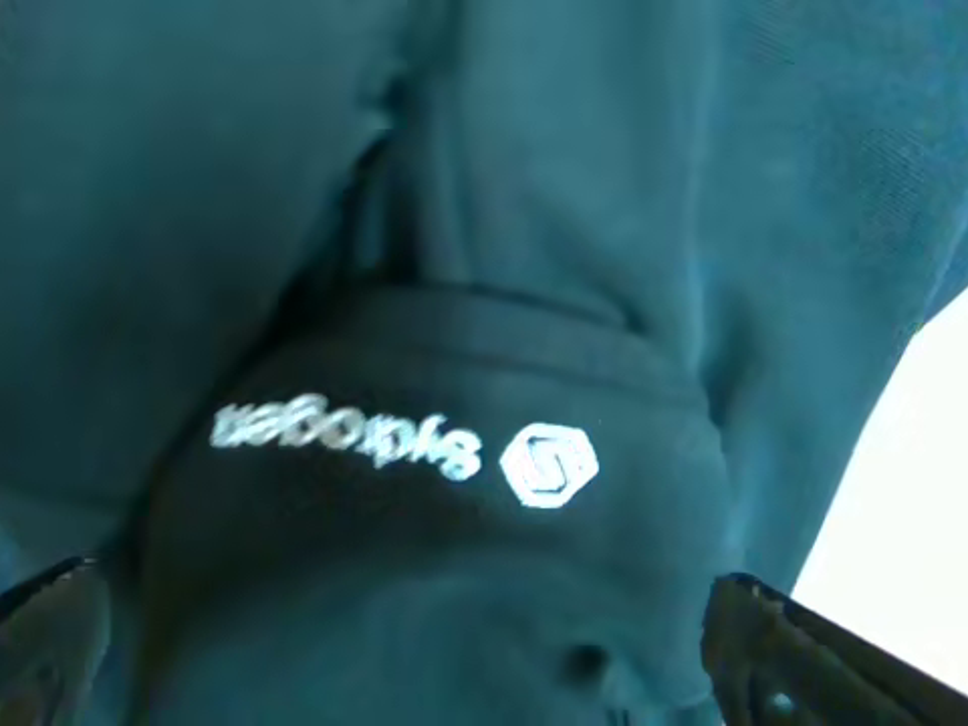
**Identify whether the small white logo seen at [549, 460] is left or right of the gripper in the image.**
right

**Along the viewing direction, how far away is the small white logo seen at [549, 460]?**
roughly 128mm

